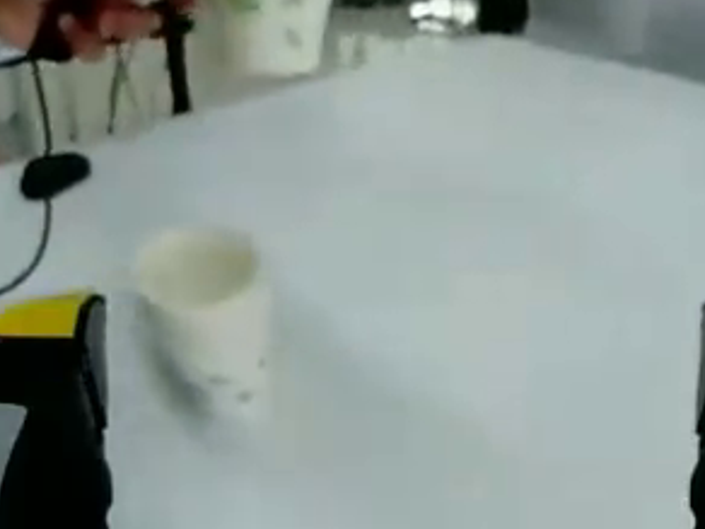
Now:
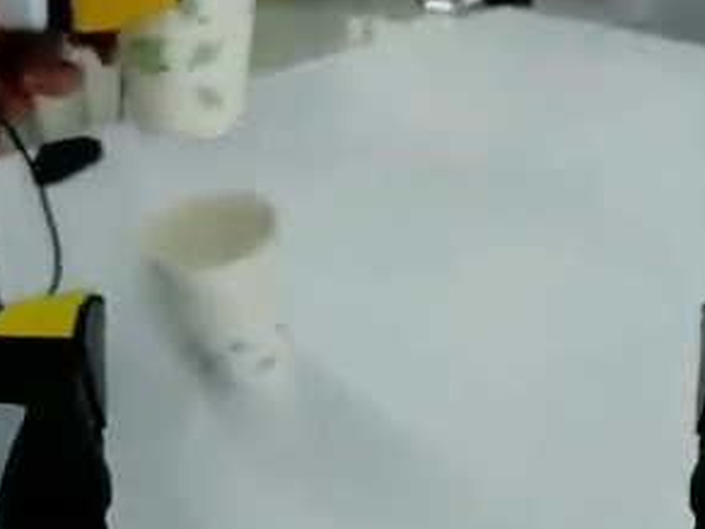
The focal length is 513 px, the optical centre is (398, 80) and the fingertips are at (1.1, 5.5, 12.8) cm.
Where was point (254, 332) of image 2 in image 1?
[235, 367]
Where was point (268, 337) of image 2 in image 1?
[249, 372]
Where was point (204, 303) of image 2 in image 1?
[185, 339]
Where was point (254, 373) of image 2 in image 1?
[234, 404]
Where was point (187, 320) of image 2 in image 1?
[169, 354]
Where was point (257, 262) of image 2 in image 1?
[237, 303]
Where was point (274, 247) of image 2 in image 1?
[255, 289]
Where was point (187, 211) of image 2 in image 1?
[168, 247]
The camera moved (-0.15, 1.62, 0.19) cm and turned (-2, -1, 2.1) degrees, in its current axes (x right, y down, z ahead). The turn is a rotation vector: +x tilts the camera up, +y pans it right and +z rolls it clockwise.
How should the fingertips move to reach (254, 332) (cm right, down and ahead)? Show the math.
Same point in image 1: (235, 367)
Lens distortion: too large to triangulate
Depth ~ 23.9 cm
Right of the camera ~ -7.5 cm
Down from the camera ~ 13.3 cm
From the fingertips = (right, down, depth) - fingertips = (-7.5, 13.3, 23.9) - (1.1, 5.5, 12.8) = (-8.6, 7.8, 11.1) cm
Between the fingers? no
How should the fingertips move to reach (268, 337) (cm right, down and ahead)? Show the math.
Same point in image 1: (249, 372)
Lens distortion: too large to triangulate
Depth ~ 24.9 cm
Right of the camera ~ -7.1 cm
Down from the camera ~ 14.1 cm
From the fingertips = (right, down, depth) - fingertips = (-7.1, 14.1, 24.9) - (1.1, 5.5, 12.8) = (-8.2, 8.6, 12.1) cm
Between the fingers? no
